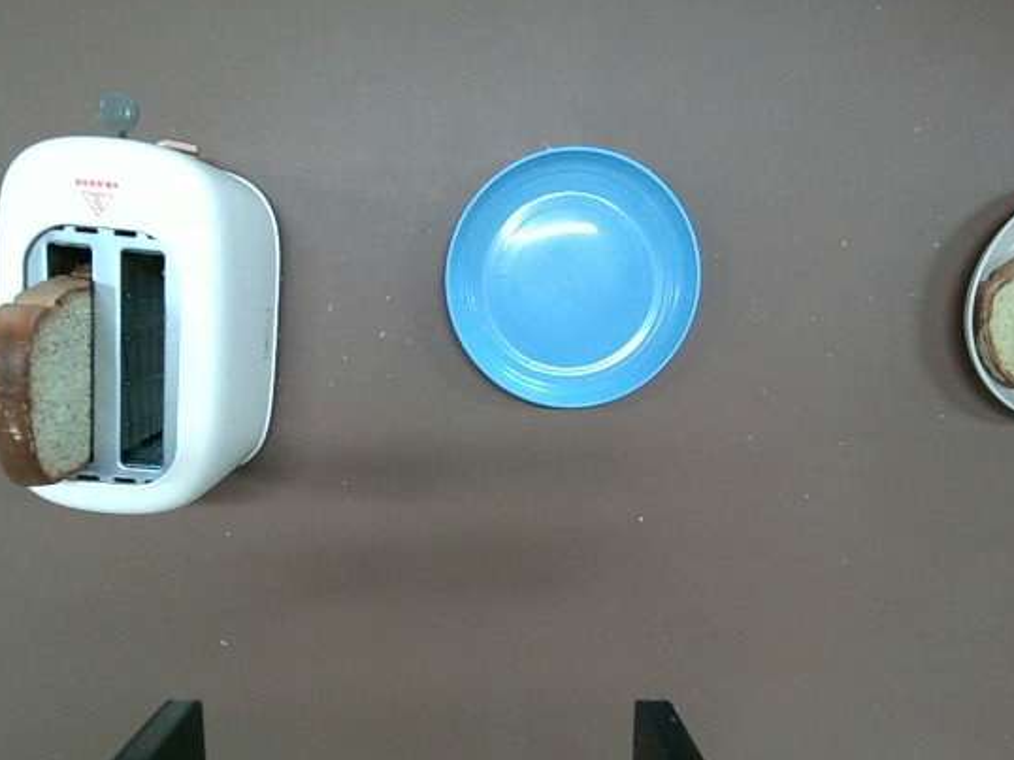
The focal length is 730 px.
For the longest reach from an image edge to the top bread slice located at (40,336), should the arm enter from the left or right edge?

Right.

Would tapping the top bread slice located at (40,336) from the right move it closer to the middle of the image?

No.

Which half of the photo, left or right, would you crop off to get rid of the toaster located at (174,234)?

Left.

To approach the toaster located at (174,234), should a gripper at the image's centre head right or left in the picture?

Left.

